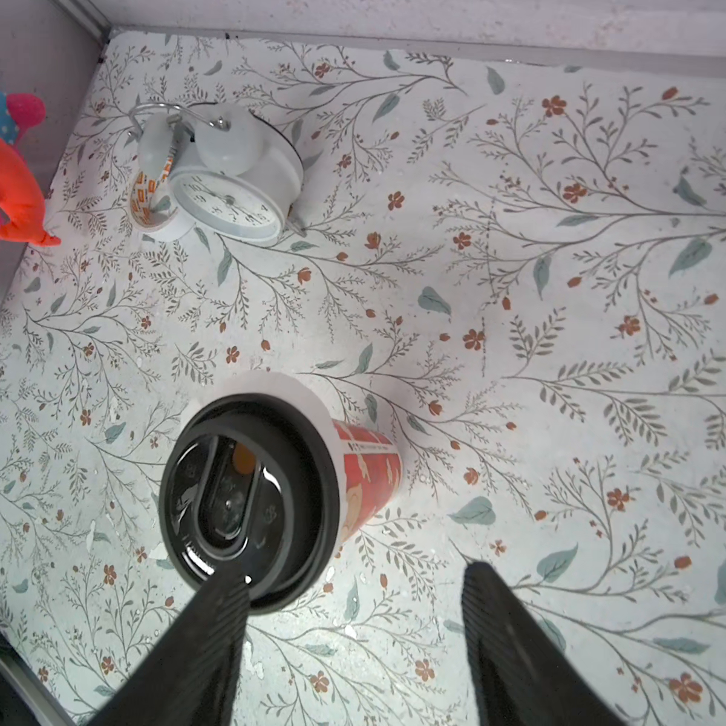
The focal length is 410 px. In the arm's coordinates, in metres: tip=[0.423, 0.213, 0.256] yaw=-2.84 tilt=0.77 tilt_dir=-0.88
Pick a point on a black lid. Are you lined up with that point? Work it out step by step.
Black lid: pixel (251, 482)
Going straight down, the gripper lands at: (463, 498)
Error right in the picture ~ -0.069 m
Error up in the picture ~ 0.017 m
Picture right, in the arm's axes = (cos(yaw), sin(yaw)) = (cos(-2.84), sin(-2.84)) = (-0.955, -0.297)
Picture up, in the arm's axes = (-sin(yaw), cos(yaw)) = (0.297, -0.955)
Move = error right * picture right + error up * picture up = -0.069 * (-0.955, -0.297) + 0.017 * (0.297, -0.955) = (0.071, 0.004) m
Goal = tip + move = (0.423, 0.213) + (0.071, 0.004) = (0.494, 0.217) m
Distance to move = sqrt(0.071**2 + 0.004**2) = 0.071 m
Lined up (within 0.02 m)? 0.071 >= 0.02, so no
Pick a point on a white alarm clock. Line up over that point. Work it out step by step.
White alarm clock: pixel (222, 175)
Going straight down, the gripper lands at: (463, 498)
Error right in the picture ~ -0.157 m
Error up in the picture ~ 0.227 m
Picture right, in the arm's axes = (cos(yaw), sin(yaw)) = (cos(-2.84), sin(-2.84)) = (-0.955, -0.297)
Picture up, in the arm's axes = (-sin(yaw), cos(yaw)) = (0.297, -0.955)
Move = error right * picture right + error up * picture up = -0.157 * (-0.955, -0.297) + 0.227 * (0.297, -0.955) = (0.217, -0.170) m
Goal = tip + move = (0.423, 0.213) + (0.217, -0.170) = (0.640, 0.043) m
Distance to move = sqrt(0.217**2 + (-0.170)**2) = 0.276 m
Already lined up (within 0.02 m)? 0.276 >= 0.02, so no
